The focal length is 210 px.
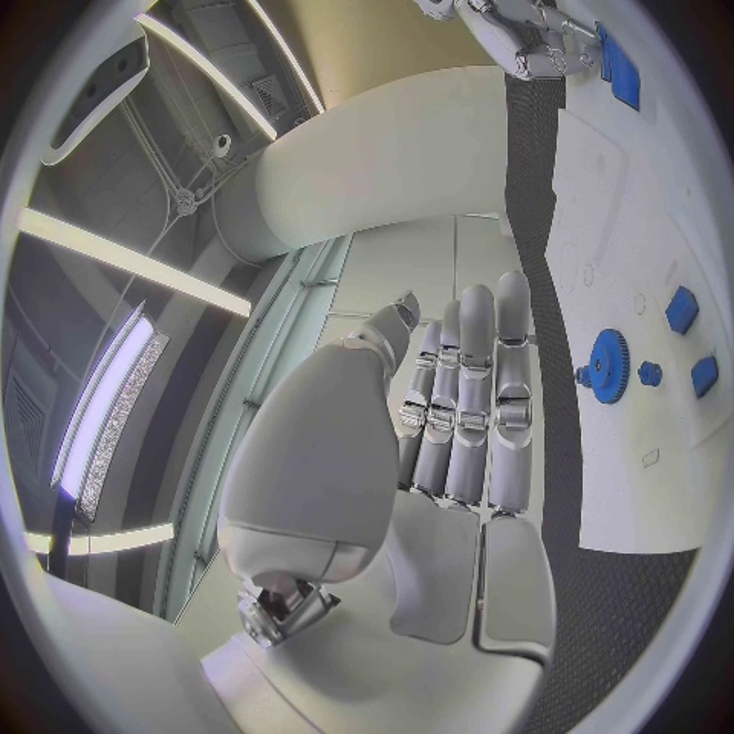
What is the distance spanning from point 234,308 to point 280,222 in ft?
2.096

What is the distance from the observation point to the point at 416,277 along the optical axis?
53.07 inches

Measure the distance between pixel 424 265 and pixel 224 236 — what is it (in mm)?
1714

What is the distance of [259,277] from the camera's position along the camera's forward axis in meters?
1.717

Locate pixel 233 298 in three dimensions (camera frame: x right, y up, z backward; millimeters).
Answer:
(-930, 379, -1204)

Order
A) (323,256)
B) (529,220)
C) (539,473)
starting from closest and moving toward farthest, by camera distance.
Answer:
(529,220) → (539,473) → (323,256)

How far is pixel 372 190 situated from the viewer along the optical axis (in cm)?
110.3

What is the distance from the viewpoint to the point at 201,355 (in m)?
1.352

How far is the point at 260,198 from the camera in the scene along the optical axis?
4.103ft

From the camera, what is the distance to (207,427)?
3.896ft

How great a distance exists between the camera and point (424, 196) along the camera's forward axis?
1.051 m

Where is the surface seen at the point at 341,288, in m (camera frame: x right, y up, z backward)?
(-0.217, 0.490, -1.526)

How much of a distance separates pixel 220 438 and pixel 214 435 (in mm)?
54

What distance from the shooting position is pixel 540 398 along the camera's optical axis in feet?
2.766

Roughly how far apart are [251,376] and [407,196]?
154.7 centimetres

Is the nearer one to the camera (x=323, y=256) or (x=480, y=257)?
(x=480, y=257)

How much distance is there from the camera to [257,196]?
1.246 meters

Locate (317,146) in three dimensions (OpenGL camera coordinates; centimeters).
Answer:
(-32.2, 108.2, -96.7)

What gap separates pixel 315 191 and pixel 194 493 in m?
1.847

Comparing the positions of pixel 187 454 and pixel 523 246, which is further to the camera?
pixel 187 454

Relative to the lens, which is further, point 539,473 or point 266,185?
point 266,185

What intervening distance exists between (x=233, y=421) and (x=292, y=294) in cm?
111.7

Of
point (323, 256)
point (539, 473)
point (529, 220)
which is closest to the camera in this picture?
point (529, 220)
